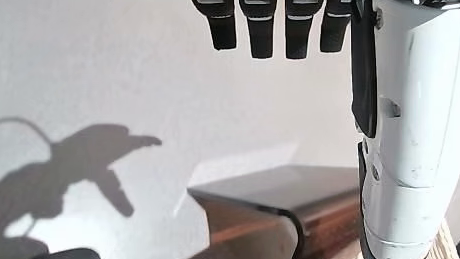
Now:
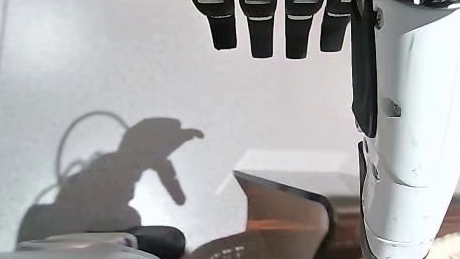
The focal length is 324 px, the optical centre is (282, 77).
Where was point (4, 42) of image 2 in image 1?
out of view
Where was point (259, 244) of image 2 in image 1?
[226, 254]
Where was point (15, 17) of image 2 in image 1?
out of view
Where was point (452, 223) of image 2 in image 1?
hidden
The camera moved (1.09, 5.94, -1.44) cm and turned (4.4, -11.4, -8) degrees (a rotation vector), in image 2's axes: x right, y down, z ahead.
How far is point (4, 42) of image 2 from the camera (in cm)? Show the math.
Same point in image 1: out of view, so can't triangulate
Estimated depth ≈ 58.2 cm
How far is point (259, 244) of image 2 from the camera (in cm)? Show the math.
Same point in image 1: (226, 254)
Lens distortion: small
Corrected for the turn = (226, 254) rotated by (-4.4, 11.4, 8) degrees = (263, 278)
Shift in y = 278 − 244 = 34 px
Pixels from centre = 278 − 77 = 201 px
Depth = (focal length × move down − pixels from centre × move ahead) ÷ shift = (324 × 5.94 − 201 × (-1.44)) ÷ 34 = (1924.56 − (-289.44)) ÷ 34 = 2214 ÷ 34 = 65.1 cm
